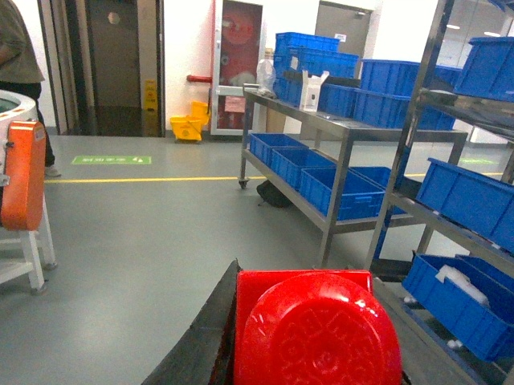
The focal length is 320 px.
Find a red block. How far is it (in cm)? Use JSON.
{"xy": [317, 332], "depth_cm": 6.3}
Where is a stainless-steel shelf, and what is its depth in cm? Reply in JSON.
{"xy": [344, 129], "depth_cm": 150.6}
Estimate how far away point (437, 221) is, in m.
1.127
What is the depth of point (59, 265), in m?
1.757
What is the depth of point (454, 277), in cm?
123.7
